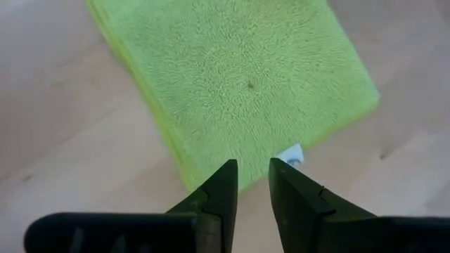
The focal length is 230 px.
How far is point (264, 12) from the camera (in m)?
0.168
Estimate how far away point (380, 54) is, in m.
0.179
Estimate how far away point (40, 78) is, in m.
0.144
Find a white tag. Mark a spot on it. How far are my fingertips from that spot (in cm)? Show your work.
Where the fingertips would meet: pixel (248, 168), depth ≈ 11.0 cm
White tag: pixel (291, 154), depth ≈ 16.5 cm
Forward = object depth - fingertip depth = 16.5 - 11.0 = 5.5 cm
Right of the fingertips ≈ 3.7 cm
Down from the fingertips ≈ 0.0 cm
Distance = √(forward² + right² + down²) = √(5.5² + 3.7² + 0.0²) = 6.6 cm
